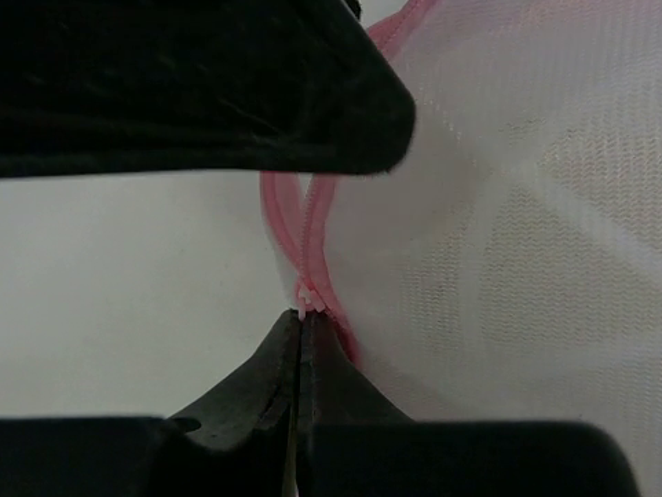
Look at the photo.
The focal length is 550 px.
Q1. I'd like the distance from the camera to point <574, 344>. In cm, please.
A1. About 21.4 cm from the camera.

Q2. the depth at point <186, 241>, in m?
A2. Roughly 0.297 m from the viewpoint.

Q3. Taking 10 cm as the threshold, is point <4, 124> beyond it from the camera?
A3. No

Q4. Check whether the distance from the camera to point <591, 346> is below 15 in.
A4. Yes

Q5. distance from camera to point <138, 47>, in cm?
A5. 7.2 cm, roughly.

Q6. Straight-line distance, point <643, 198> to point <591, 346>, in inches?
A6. Approximately 2.3 in.

